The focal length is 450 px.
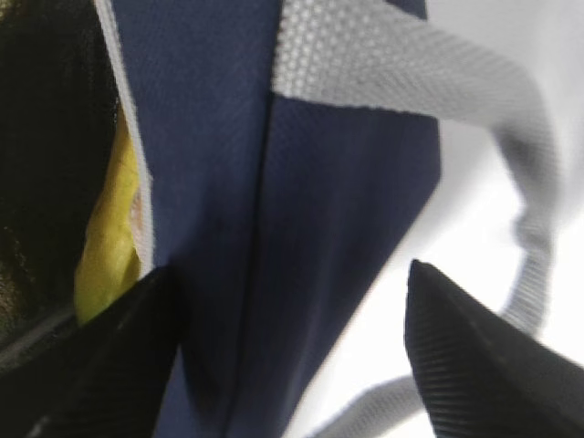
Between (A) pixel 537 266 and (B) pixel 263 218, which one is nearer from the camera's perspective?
(B) pixel 263 218

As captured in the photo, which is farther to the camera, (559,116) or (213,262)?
(559,116)

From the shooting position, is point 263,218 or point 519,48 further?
point 519,48

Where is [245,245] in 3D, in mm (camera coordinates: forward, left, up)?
(108, 12, -10)

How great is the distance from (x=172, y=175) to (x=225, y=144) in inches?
0.70

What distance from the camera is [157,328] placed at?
0.344ft

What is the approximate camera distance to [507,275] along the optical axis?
224mm

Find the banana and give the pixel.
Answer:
[110,247]

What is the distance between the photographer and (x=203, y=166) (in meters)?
0.105

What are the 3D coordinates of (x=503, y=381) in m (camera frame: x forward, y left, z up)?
(0.072, -0.033, -0.029)

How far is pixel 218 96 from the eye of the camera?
99 mm

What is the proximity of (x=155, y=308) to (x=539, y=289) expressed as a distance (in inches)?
7.46

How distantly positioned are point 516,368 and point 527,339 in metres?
0.012

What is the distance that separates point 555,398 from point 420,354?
0.049 metres

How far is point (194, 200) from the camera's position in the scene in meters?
0.109

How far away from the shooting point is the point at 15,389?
67 mm

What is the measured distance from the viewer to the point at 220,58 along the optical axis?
97 mm

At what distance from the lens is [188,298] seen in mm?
114
